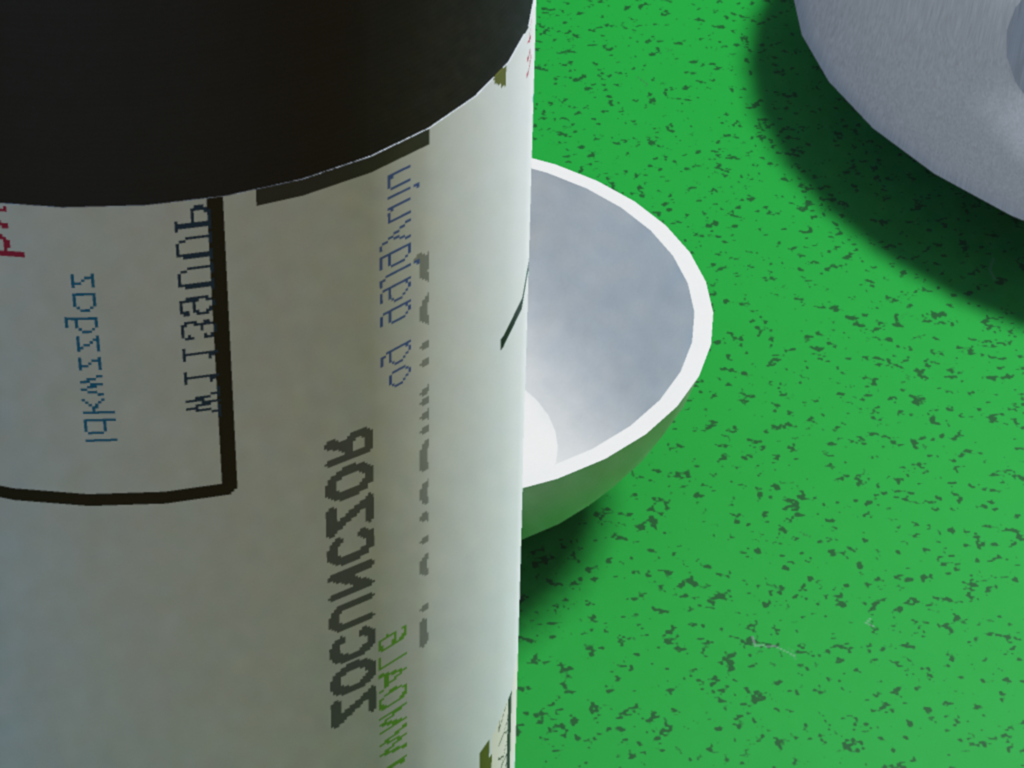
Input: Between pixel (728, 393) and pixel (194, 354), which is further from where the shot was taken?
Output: pixel (728, 393)
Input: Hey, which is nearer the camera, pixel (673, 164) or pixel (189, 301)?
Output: pixel (189, 301)
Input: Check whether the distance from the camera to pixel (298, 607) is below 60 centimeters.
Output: yes
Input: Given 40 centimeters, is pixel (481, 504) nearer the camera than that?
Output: yes
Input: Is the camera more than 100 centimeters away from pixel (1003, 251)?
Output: no
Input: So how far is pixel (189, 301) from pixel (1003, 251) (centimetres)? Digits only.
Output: 29.7
